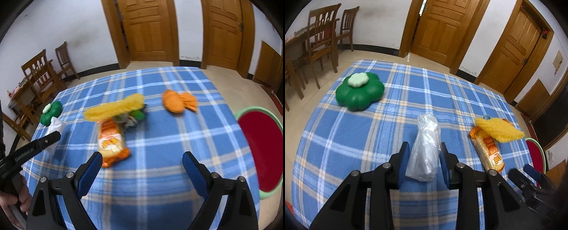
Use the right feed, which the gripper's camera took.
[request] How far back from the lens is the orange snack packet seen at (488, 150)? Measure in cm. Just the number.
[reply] 15.3
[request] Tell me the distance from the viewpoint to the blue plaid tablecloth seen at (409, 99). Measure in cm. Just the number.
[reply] 20.5
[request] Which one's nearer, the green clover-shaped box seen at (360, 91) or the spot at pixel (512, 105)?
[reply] green clover-shaped box seen at (360, 91)
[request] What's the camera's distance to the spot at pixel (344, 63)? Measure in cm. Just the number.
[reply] 114.5
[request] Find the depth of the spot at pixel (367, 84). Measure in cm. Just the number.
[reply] 16.4
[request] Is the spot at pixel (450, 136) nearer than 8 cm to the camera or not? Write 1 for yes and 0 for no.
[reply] 0
